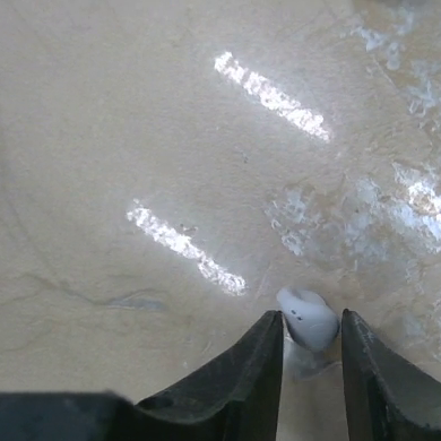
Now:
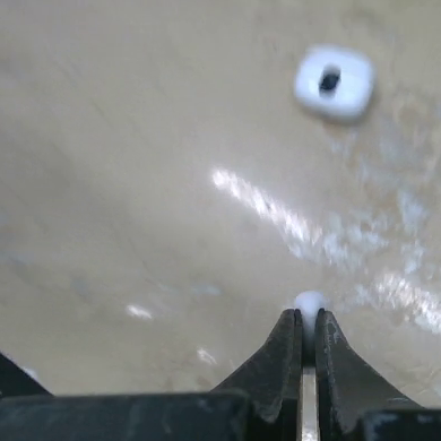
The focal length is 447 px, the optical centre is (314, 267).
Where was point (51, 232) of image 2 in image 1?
out of view
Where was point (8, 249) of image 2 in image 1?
out of view
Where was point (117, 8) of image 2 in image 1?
out of view
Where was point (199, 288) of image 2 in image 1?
[129, 300]
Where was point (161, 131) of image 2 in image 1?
[52, 5]
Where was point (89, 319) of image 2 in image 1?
out of view
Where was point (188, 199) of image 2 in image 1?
[105, 139]
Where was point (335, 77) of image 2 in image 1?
out of view
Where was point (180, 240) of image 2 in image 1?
[95, 214]
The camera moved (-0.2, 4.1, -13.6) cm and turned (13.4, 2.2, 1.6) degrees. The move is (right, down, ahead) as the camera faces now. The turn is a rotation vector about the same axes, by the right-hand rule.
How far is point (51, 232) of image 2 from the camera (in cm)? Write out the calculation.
Match in image 1: out of view, so can't triangulate
Estimated depth ~ 32.5 cm
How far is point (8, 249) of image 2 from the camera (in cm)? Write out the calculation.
Match in image 1: out of view, so can't triangulate
Estimated depth ~ 32.7 cm
